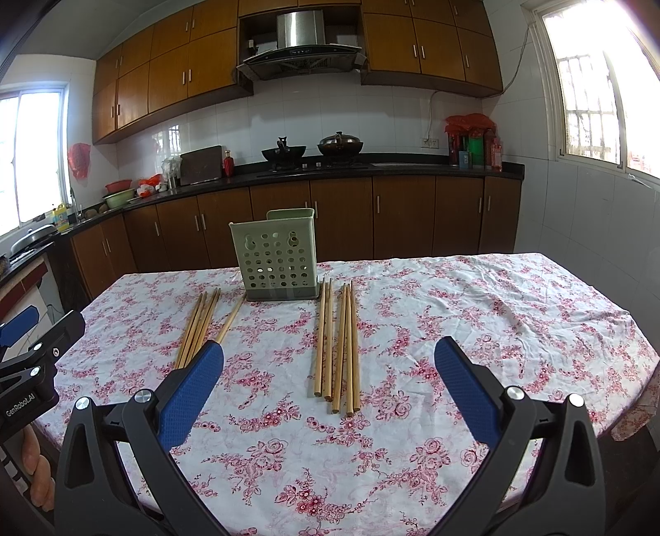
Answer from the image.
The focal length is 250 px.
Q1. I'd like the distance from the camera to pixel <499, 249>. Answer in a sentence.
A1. The camera is 5.1 feet from pixel <499, 249>.

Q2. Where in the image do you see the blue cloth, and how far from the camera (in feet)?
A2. I don't see a blue cloth.

